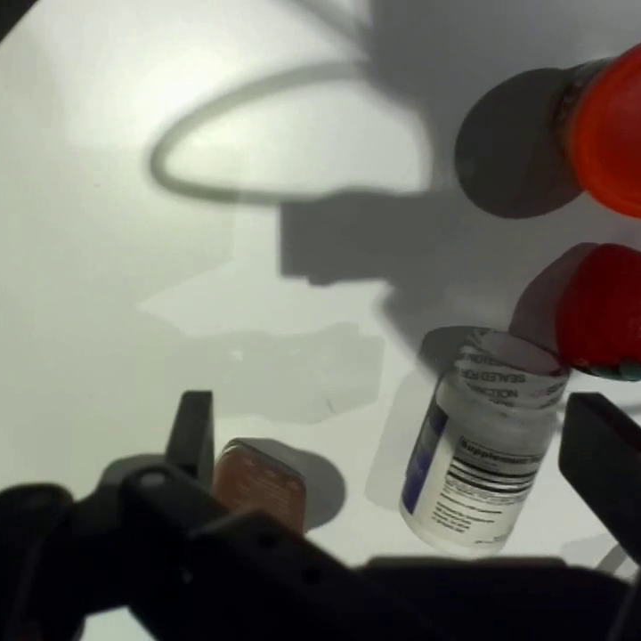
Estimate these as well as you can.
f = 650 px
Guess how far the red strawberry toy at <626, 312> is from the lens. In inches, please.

Around 8.9 in.

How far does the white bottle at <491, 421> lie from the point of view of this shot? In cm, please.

Around 23.8 cm.

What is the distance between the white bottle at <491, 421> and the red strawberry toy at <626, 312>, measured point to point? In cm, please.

Around 5.9 cm.

